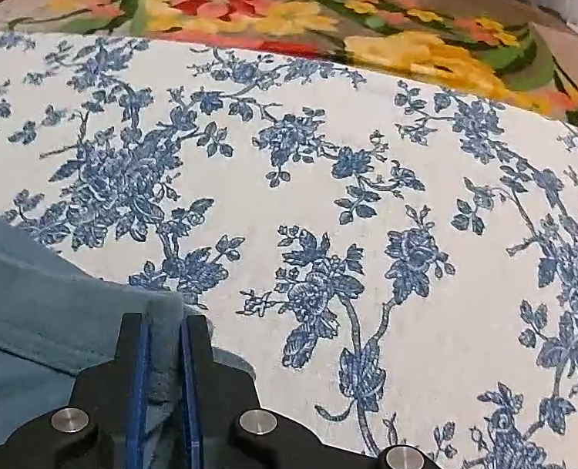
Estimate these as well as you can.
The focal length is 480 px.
does point x=32, y=118 sit closer to the lens than the flowered blanket at pixel x=309, y=8 does
Yes or no? -> Yes.
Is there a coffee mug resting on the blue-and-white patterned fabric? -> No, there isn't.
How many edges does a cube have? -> A cube has twelve edges.
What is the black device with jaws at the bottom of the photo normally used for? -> It is used for gripping and picking up objects.
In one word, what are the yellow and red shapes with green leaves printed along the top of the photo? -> Flowers
